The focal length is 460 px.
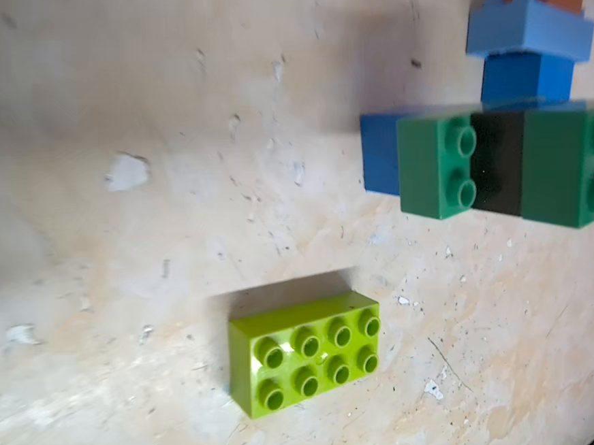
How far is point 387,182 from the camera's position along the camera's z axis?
195 millimetres

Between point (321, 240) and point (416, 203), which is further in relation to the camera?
point (321, 240)

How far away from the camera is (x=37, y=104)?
0.135 m

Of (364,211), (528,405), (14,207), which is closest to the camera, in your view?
(14,207)

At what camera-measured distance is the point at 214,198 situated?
0.168 m

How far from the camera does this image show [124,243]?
15.2 centimetres

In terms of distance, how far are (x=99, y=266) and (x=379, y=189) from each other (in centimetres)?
11.5

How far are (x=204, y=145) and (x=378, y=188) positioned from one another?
0.257ft

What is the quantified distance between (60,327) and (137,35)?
0.289 ft

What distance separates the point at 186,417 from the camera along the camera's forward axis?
0.571 feet

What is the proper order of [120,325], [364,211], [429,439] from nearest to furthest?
[120,325]
[364,211]
[429,439]

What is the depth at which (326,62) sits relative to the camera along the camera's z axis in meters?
0.186

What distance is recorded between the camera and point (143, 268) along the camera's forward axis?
157mm

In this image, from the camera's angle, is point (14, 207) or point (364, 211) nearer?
point (14, 207)

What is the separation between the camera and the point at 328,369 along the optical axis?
184 millimetres

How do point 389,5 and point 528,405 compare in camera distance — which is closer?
point 389,5

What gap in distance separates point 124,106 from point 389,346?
0.163 metres

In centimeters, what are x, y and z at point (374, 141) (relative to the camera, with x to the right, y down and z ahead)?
(3.4, -3.2, 19.6)

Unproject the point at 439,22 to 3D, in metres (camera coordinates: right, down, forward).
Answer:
(0.068, -0.087, 0.218)

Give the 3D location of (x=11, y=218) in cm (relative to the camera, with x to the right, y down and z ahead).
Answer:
(-8.0, 0.0, 13.4)

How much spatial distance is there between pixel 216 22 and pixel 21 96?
63 millimetres

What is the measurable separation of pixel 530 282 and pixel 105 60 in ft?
0.928

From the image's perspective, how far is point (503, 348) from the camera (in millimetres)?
296
